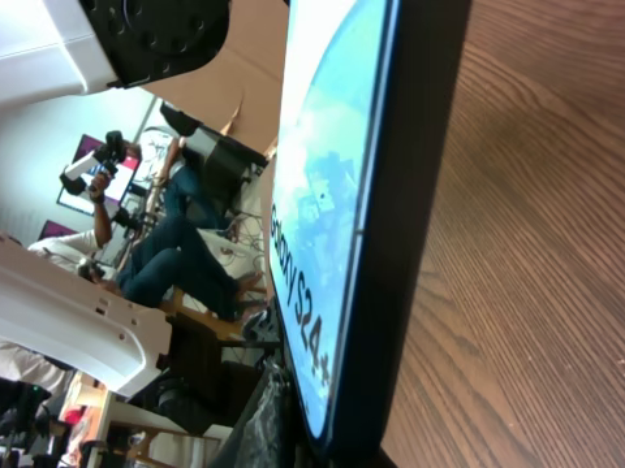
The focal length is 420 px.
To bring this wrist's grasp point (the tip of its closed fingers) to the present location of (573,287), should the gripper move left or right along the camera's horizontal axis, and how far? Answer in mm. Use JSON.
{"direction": "right", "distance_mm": 159}

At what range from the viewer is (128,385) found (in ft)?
1.200

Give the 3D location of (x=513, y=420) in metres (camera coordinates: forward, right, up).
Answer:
(0.255, 0.123, -0.114)

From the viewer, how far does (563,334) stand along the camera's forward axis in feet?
0.819

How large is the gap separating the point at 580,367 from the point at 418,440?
12.9cm

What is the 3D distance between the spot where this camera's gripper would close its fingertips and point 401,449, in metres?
0.267

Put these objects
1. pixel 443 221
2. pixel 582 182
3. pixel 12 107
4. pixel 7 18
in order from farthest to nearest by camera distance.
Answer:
pixel 443 221, pixel 582 182, pixel 12 107, pixel 7 18

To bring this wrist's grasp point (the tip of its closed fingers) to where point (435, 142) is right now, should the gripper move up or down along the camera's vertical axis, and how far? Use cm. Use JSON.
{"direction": "up", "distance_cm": 4.4}

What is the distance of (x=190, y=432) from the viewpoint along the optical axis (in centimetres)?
40.4

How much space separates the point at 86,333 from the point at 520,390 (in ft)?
1.043

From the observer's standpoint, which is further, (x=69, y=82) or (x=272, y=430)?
(x=69, y=82)

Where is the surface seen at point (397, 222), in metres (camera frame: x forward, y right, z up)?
(0.045, 0.009, 0.001)

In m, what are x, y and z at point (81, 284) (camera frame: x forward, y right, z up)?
(0.355, -0.194, -0.042)

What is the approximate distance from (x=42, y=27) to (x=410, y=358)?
325 millimetres

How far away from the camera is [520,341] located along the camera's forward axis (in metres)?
0.271

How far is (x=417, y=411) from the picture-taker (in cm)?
32.0

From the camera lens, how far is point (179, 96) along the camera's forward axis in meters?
0.838

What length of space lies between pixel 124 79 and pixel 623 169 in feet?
0.962

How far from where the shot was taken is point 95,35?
0.200 m

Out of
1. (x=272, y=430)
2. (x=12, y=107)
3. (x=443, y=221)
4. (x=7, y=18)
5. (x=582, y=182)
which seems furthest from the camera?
(x=443, y=221)

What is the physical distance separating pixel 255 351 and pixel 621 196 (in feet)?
1.253

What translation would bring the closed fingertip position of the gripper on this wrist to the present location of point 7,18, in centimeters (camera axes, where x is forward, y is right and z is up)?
(10.4, -14.5, 13.6)

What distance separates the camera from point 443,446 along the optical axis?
289mm

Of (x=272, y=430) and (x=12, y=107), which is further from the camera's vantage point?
(x=12, y=107)

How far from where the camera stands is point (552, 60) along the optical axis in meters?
0.339

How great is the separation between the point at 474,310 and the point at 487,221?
72mm

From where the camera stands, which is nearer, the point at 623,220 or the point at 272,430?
the point at 272,430
